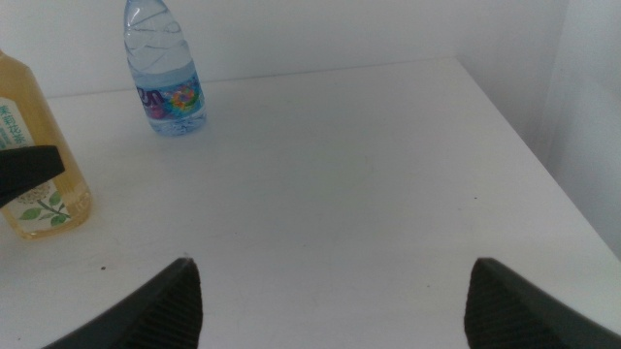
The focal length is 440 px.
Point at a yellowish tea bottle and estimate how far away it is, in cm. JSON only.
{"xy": [50, 209], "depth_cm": 35.8}
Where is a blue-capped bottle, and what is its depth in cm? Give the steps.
Position in the image: (160, 61)
Opposite edges: (132, 74), (190, 55)
Apparent span = sqrt((190 - 132)**2 + (74 - 55)**2) = 61 px
Physical span ~ 6.3 cm
Distance = focal length * physical span / apparent span = 440 * 6.3 / 61 = 45.4 cm
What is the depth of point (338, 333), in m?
0.269
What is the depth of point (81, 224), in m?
0.379
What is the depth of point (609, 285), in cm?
28.0
